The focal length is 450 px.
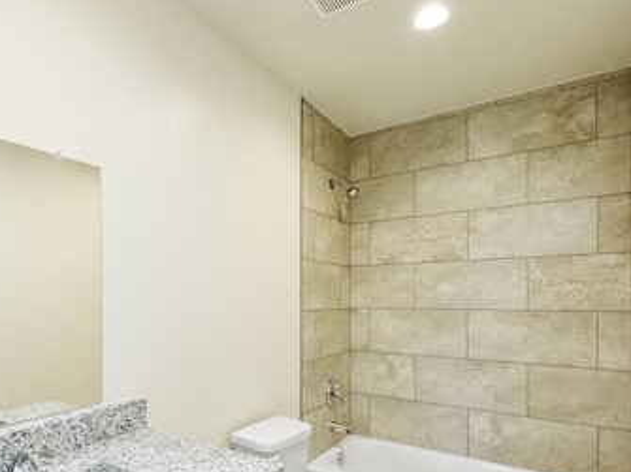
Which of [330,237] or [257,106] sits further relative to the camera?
[330,237]

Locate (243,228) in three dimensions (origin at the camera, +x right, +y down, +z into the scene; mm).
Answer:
(-363, -28, 2151)

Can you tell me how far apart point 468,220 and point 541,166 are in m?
0.45

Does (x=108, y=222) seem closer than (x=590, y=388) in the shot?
Yes

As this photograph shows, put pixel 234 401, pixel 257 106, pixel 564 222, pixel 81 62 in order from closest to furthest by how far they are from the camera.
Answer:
pixel 81 62
pixel 234 401
pixel 257 106
pixel 564 222

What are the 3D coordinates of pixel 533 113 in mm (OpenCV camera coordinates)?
(1158, -653, 3008)

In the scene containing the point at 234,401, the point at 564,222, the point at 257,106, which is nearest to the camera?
the point at 234,401

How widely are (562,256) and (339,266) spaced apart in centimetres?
120

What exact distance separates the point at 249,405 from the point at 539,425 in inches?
66.9

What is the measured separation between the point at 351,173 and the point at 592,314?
162 cm

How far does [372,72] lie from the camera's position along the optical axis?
2587 millimetres

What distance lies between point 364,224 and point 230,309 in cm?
152

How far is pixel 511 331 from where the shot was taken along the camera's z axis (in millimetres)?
2889

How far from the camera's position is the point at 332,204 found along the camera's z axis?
3.08 meters

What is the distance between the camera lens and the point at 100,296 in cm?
135

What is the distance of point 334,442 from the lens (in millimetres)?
2875

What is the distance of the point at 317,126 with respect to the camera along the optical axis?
295 centimetres

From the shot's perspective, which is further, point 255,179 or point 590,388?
point 590,388

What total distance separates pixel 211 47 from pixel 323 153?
112 cm

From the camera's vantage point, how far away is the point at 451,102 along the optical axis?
305 centimetres

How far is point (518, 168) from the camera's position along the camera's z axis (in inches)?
118

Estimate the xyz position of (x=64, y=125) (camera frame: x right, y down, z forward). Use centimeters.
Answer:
(-79, -35, 131)

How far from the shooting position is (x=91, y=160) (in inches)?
54.5
